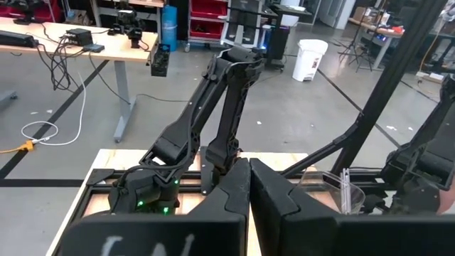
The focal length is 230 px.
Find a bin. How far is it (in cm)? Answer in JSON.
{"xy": [311, 47], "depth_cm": 350.4}
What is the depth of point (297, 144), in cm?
238.1
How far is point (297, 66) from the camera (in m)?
3.728
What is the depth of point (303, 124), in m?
2.701
